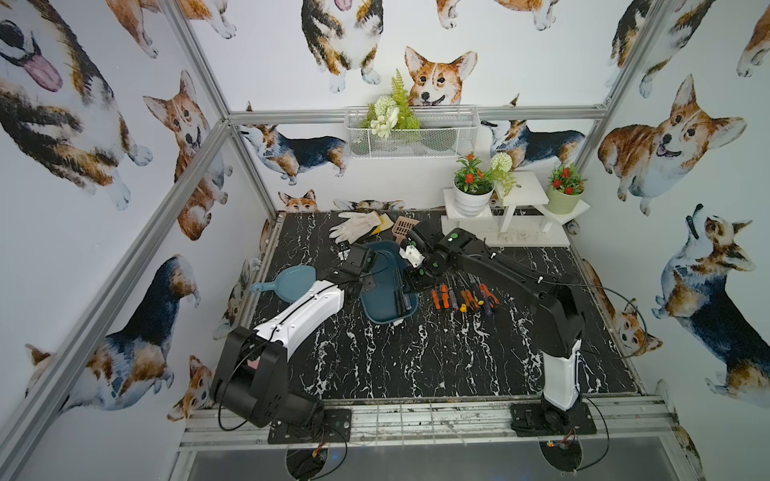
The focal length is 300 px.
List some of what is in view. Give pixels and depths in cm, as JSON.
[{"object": "small orange handle screwdriver", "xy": [470, 296], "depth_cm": 96.7}, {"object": "white pot red flowers", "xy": [473, 186], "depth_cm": 88.9}, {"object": "blue dustpan scoop", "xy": [286, 283], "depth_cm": 102.9}, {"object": "yellow sponge", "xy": [386, 221], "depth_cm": 119.3}, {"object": "green pot red flowers", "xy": [564, 191], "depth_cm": 93.9}]
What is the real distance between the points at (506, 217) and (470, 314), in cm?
38.2
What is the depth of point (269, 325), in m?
0.479
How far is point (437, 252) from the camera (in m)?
0.631
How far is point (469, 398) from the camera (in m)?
0.808
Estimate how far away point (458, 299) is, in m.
0.949
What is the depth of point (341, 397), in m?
0.797
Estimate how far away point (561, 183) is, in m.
0.942
